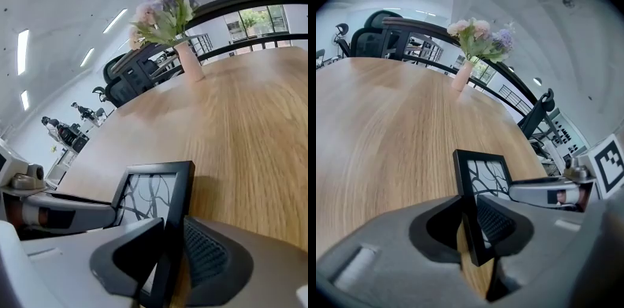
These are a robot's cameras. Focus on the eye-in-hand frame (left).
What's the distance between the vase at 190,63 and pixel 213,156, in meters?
I'd say 0.339 m.
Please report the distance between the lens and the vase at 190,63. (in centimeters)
31.4 cm from the camera.
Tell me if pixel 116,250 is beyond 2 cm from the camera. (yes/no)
yes
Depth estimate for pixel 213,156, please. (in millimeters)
139 mm.
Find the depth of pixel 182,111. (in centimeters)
Roughly 26.2 cm.
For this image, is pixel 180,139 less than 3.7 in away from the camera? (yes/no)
no
